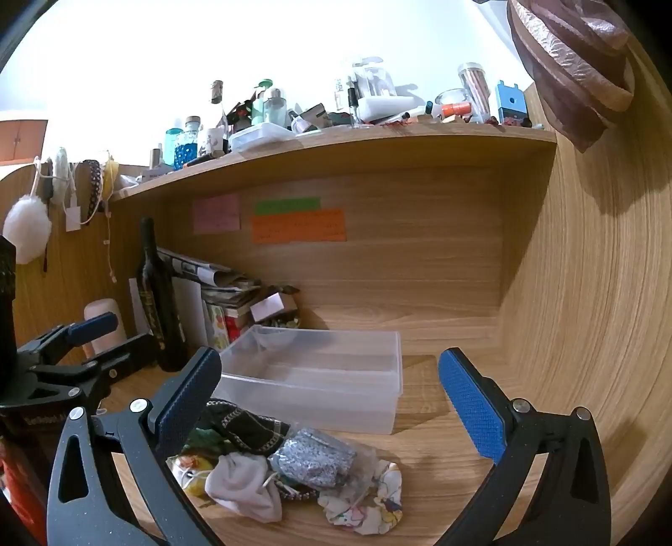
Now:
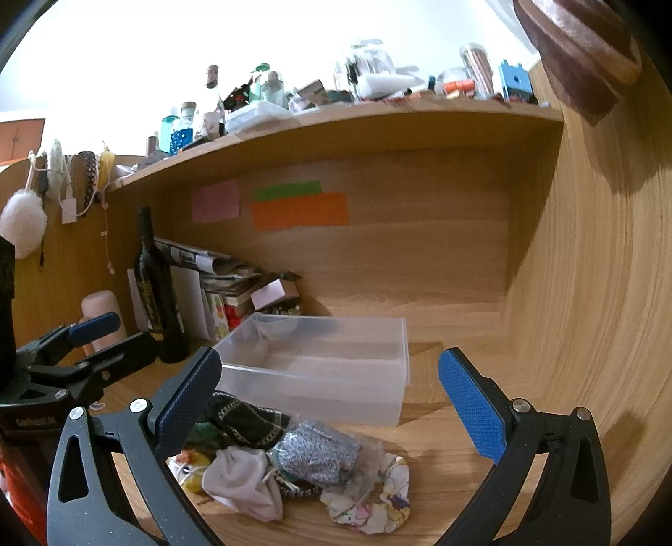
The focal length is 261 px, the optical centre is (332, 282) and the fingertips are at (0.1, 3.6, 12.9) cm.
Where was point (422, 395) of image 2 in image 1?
[415, 405]
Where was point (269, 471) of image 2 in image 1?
[269, 475]
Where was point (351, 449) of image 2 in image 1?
[347, 455]
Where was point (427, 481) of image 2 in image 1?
[419, 486]
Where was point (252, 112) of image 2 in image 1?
[256, 133]
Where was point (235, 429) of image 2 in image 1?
[237, 436]
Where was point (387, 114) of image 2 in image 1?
[385, 137]
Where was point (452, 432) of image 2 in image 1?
[442, 441]
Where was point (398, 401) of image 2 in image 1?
[392, 411]
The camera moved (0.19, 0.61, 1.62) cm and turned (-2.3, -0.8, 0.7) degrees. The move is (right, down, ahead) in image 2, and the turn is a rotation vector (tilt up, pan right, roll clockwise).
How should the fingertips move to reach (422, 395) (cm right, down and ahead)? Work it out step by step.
Same point in image 1: (415, 405)
Lens distortion: too large to triangulate
Depth ≈ 32.2 cm
Right of the camera ≈ 12.5 cm
Down from the camera ≈ 15.6 cm
From the fingertips = (right, down, depth) - fingertips = (12.5, 15.6, 32.2) - (0.1, 3.6, 12.9) = (12.4, 12.0, 19.3) cm
Between the fingers? no
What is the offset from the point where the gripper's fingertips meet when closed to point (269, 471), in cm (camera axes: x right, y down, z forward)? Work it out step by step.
Same point in image 1: (269, 475)
Lens distortion: too large to triangulate
Depth ≈ 18.6 cm
Right of the camera ≈ -5.8 cm
Down from the camera ≈ 17.2 cm
From the fingertips = (right, down, depth) - fingertips = (-5.8, 17.2, 18.6) - (0.1, 3.6, 12.9) = (-5.9, 13.6, 5.7) cm
Between the fingers? no
